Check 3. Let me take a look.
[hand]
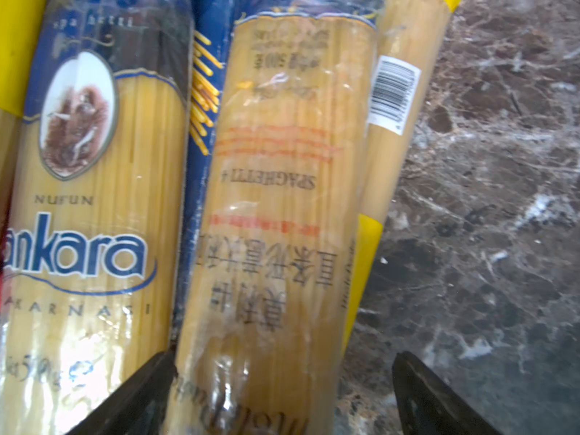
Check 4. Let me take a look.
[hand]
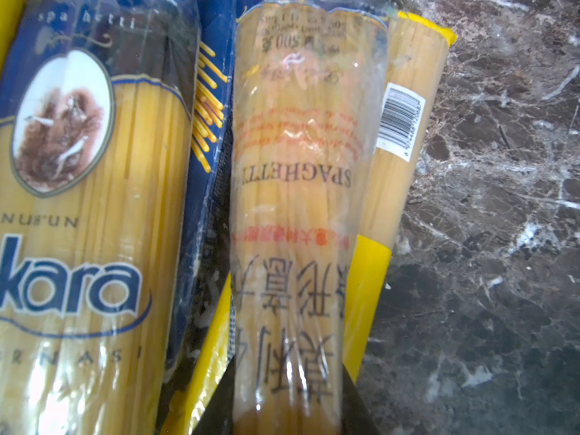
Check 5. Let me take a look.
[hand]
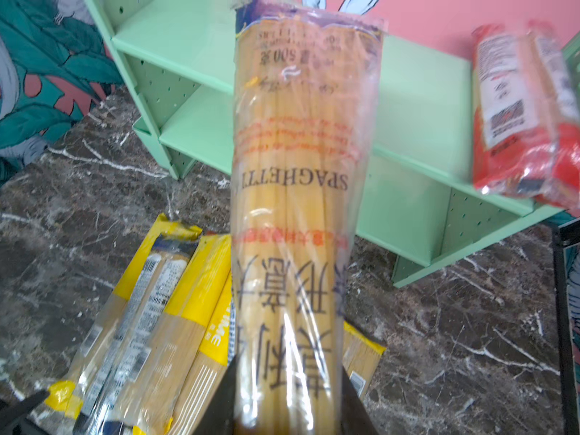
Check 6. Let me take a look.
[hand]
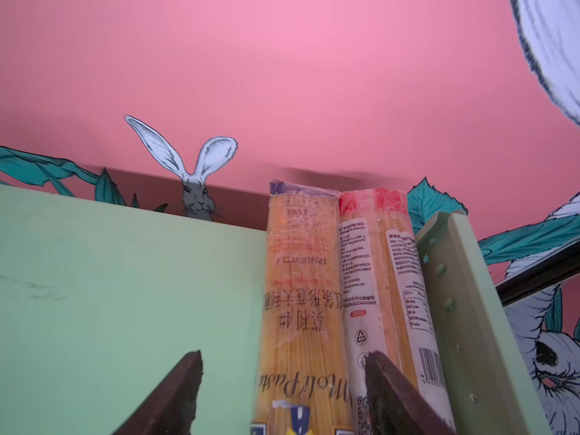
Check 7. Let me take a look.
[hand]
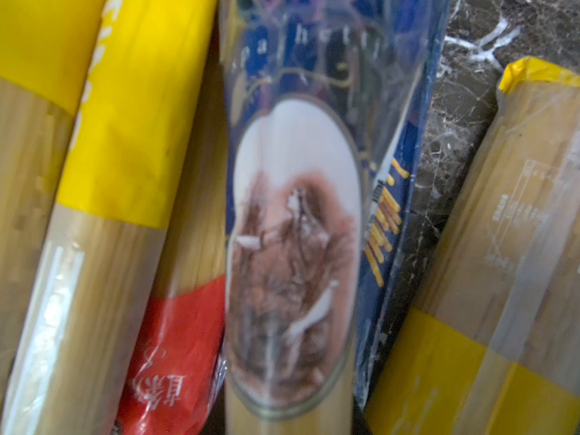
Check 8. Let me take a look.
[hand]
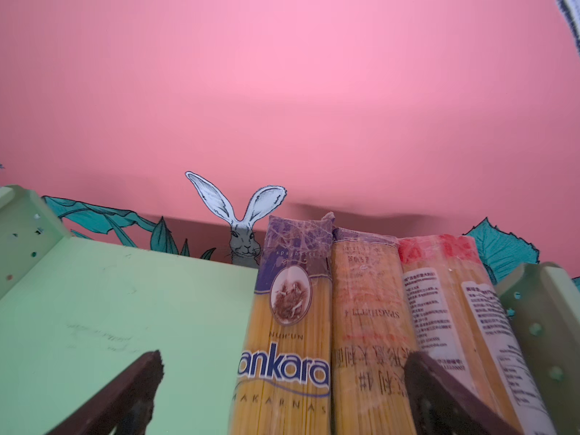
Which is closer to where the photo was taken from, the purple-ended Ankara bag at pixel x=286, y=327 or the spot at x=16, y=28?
The purple-ended Ankara bag at pixel x=286, y=327
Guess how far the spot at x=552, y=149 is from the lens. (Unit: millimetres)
Approx. 287 mm
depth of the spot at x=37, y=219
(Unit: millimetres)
Approx. 276 mm
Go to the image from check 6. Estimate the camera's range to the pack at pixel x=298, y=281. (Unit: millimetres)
Approx. 204 mm
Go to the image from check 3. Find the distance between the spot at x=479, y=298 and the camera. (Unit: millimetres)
Approx. 153 mm
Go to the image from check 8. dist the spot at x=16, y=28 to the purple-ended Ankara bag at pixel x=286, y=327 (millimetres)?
Approx. 466 mm
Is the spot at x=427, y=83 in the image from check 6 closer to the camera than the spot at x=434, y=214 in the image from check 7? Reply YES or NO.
NO
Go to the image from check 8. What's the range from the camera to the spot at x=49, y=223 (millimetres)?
Approx. 288 mm
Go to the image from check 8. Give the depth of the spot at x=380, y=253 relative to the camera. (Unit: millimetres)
Approx. 259 mm
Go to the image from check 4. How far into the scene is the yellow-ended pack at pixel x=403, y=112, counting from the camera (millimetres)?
Approx. 141 mm
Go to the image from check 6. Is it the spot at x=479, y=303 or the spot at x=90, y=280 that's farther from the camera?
The spot at x=90, y=280
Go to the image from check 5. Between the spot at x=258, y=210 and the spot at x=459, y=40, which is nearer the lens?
The spot at x=258, y=210
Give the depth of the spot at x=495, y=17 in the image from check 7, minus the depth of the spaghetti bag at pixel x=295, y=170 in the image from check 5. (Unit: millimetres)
80 mm
